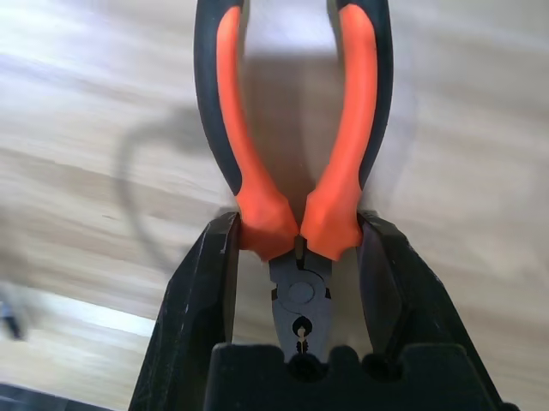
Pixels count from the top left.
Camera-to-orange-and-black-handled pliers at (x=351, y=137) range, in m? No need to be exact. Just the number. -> 0.09
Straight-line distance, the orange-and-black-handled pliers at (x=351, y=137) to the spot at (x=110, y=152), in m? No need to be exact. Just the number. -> 0.08
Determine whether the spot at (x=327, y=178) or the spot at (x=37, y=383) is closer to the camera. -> spot at (x=327, y=178)
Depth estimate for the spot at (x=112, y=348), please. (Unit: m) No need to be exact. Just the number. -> 0.13
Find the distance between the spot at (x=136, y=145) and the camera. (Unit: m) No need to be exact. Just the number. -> 0.12
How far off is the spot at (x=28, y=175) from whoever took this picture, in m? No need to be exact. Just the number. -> 0.12
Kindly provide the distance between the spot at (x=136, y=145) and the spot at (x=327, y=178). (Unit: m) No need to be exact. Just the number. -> 0.07
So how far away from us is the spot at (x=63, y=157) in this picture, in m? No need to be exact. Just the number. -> 0.12
